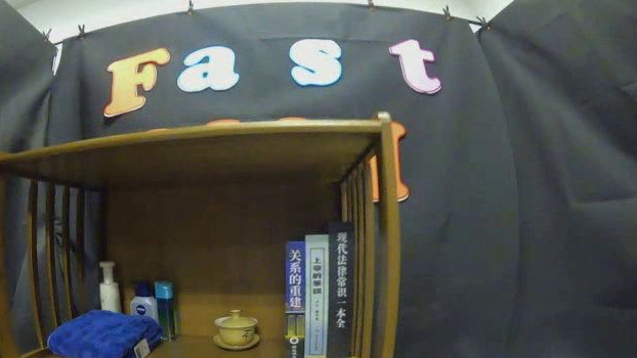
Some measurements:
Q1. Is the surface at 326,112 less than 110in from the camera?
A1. Yes

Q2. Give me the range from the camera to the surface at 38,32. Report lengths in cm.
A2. Roughly 96.9cm from the viewpoint.

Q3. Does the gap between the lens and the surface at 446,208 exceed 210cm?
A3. No

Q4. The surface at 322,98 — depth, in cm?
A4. Maybe 114.4cm.

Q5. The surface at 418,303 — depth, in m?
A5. I'd estimate 1.047m.

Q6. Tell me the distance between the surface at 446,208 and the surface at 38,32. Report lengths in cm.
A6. Looks like 189.7cm.

